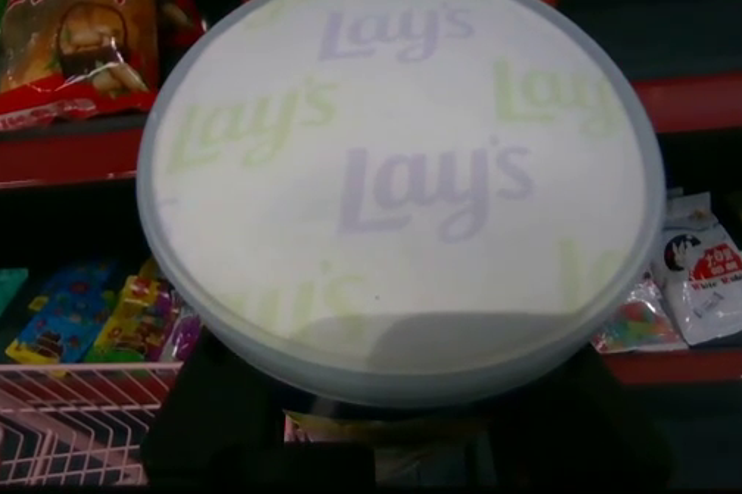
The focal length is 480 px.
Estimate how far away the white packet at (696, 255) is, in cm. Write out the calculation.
True size ≈ 21.1 cm
Endpoints: (669, 200), (735, 331)
Size in pixels = √((735 - 669)² + (331 - 200)²) = 147 px
Distance = focal length · true size / size in pixels = 480 · 21.1 / 147 = 68.9 cm
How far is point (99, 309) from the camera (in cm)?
78.5
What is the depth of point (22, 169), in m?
0.424
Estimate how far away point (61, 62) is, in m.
0.413
